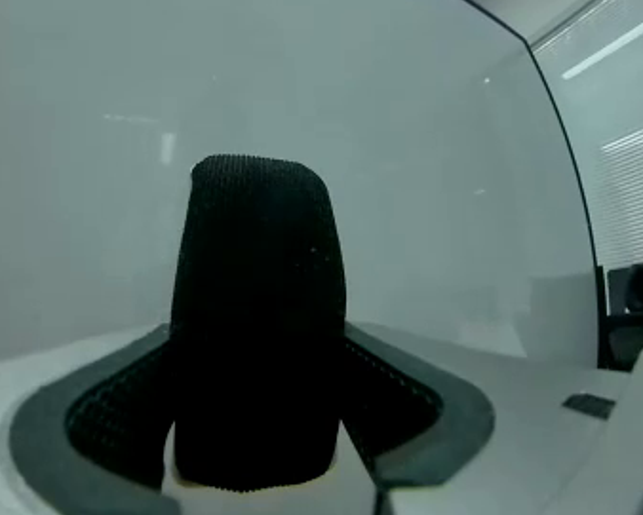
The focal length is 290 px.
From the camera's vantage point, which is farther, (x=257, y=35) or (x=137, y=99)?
(x=257, y=35)

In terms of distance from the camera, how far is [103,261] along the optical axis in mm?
138

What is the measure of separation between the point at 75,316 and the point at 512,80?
68.3 cm

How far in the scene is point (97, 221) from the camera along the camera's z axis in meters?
0.136

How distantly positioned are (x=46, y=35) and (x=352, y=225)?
0.286 metres

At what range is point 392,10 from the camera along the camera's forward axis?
0.295 metres

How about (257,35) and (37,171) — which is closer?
(37,171)

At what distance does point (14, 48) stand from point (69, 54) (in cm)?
5.0

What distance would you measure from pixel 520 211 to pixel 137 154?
434 mm

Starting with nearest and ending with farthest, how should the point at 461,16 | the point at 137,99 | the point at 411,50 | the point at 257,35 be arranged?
the point at 137,99 → the point at 257,35 → the point at 411,50 → the point at 461,16

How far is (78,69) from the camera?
12.5cm

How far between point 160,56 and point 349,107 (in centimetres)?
16.5

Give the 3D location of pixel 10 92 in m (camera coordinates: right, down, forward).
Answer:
(-0.208, -0.102, 0.100)

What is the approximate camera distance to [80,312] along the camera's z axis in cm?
13.1

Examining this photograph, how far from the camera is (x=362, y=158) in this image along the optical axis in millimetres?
233

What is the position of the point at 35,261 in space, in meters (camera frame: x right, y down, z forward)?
(-0.161, 0.012, 0.117)

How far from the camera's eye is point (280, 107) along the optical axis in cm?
20.0

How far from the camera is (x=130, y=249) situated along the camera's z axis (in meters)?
0.146

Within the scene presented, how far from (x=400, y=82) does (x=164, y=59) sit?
0.238 meters

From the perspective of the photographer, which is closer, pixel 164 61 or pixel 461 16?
pixel 164 61

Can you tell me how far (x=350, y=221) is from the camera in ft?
0.726

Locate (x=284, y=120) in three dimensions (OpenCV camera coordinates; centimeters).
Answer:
(-2.6, -10.4, 20.1)

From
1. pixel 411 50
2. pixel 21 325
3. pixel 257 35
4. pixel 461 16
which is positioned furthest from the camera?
pixel 461 16
